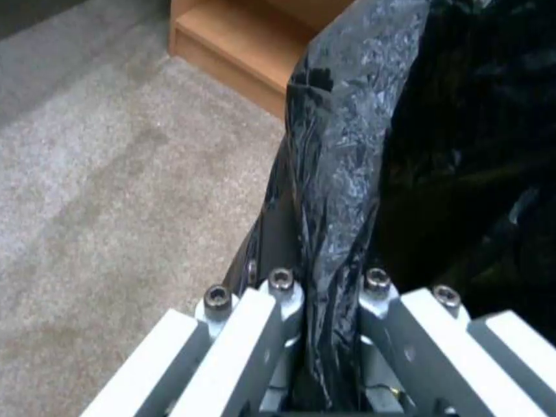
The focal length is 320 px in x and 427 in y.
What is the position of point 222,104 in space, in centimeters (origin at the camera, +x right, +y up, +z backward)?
(-12.2, 17.3, -69.9)

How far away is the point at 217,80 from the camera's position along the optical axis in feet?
2.416

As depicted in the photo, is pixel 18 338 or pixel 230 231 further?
pixel 230 231

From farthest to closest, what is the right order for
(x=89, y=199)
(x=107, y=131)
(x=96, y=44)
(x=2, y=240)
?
(x=96, y=44) > (x=107, y=131) > (x=89, y=199) > (x=2, y=240)

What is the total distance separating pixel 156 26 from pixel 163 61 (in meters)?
0.121

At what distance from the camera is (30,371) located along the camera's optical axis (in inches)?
13.52

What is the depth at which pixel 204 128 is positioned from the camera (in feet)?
2.100

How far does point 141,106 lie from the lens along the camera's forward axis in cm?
61.6

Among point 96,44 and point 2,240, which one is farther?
point 96,44

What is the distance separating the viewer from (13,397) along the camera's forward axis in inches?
12.91

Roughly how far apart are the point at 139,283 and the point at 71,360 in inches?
3.97

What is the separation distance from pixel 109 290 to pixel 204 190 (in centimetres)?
19.8

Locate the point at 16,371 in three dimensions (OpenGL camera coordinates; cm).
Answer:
(-28.1, -13.2, -33.9)

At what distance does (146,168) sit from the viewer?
54.0cm

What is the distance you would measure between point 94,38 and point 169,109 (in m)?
0.228

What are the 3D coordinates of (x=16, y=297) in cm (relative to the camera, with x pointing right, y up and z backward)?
(-31.2, -8.0, -37.6)

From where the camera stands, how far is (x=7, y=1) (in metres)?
0.662

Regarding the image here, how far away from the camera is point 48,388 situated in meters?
0.340

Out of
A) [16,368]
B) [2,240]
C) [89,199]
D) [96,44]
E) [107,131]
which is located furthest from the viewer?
[96,44]

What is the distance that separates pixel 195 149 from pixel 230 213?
0.129 meters

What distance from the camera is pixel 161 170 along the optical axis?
0.546 metres

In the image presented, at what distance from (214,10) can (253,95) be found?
0.207m

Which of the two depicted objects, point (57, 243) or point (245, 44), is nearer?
point (57, 243)
